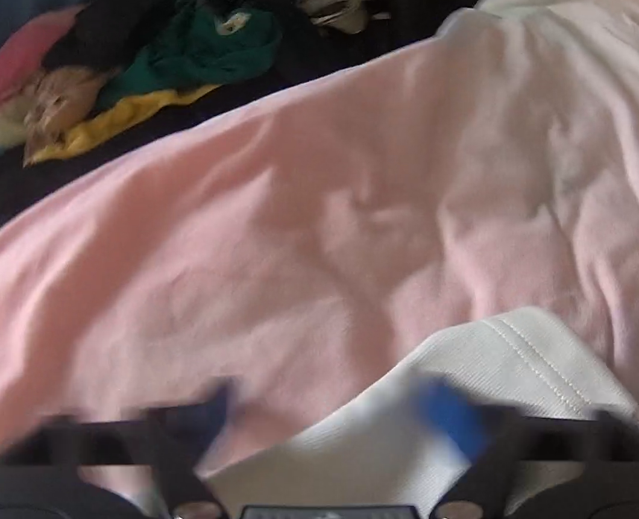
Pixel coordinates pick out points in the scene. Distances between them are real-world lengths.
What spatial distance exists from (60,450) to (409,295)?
0.149m

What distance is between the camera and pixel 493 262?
7.82 inches

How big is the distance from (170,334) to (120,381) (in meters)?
0.029

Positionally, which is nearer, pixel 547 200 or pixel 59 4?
pixel 547 200

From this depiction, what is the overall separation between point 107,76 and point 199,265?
0.701 m

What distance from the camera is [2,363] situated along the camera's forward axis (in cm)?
16.8

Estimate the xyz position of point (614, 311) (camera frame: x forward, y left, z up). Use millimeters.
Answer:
(178, -139, -23)

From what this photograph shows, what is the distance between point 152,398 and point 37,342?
6.6 centimetres

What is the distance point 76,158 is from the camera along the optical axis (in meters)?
0.691

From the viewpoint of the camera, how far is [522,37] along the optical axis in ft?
0.931

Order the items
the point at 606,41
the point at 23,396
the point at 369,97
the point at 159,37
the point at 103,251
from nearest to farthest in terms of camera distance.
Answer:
the point at 23,396 → the point at 103,251 → the point at 369,97 → the point at 606,41 → the point at 159,37

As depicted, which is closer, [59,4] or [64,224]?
[64,224]

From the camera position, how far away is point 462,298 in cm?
18.8

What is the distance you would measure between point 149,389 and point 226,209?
0.288 ft

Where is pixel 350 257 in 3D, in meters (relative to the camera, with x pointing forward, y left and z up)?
(0.197, -0.014, 0.001)

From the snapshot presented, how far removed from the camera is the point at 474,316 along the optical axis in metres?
0.182

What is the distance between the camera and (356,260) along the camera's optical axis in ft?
0.643

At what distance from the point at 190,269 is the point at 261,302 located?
0.036 meters

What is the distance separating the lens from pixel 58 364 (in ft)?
0.562

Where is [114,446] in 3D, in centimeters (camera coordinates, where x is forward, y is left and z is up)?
(7.5, 4.0, -3.6)

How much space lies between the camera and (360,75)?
0.236 meters

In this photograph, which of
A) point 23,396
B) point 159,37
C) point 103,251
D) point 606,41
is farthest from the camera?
point 159,37
